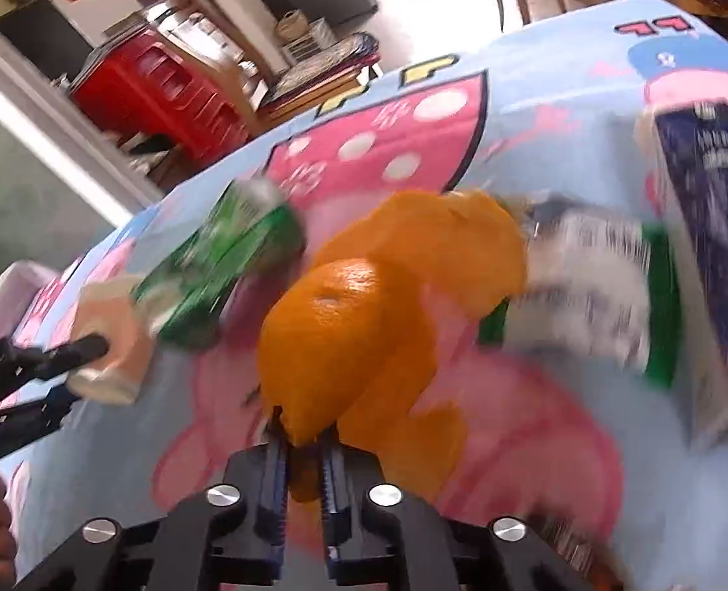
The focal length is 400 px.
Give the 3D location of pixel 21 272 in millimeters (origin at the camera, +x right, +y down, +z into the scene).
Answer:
(-670, -62, 576)

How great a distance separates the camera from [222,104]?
1.27 meters

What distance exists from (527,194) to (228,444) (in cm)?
17.7

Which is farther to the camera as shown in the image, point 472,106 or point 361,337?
point 472,106

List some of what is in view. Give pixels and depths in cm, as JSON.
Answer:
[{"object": "orange peel", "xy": [352, 316], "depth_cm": 11.0}, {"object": "green can", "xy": [220, 265], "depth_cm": 18.4}, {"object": "paper cup", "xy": [112, 336], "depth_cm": 21.7}, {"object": "white-and-green wrapper", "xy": [592, 284], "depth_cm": 13.1}, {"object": "red cabinet", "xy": [157, 84], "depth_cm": 105.2}]

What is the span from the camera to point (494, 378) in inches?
5.15

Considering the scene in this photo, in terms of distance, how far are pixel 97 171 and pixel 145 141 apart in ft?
2.55

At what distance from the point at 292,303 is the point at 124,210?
508 mm

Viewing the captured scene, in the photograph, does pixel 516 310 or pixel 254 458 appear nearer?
pixel 254 458

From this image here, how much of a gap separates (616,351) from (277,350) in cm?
11.1

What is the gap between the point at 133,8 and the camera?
140.4cm

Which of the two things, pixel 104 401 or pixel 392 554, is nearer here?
pixel 392 554

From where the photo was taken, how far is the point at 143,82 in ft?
3.31

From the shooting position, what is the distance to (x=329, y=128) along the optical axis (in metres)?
0.30

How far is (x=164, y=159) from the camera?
1.07 m

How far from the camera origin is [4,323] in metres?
0.55

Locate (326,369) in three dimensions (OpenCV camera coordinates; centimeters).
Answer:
(-1.0, 1.9, 10.4)

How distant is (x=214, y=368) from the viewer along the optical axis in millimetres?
197
